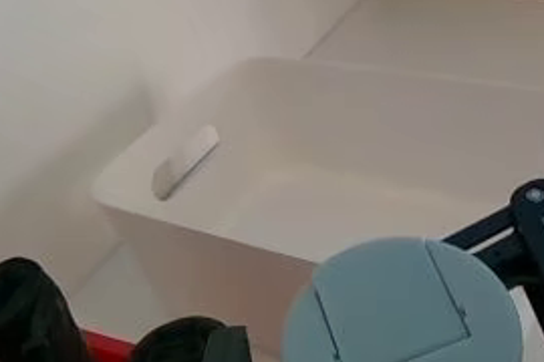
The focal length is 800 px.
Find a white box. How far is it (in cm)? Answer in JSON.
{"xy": [333, 157], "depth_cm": 67.0}
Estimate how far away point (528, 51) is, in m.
0.817
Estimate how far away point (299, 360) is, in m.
0.165
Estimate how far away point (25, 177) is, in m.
0.574
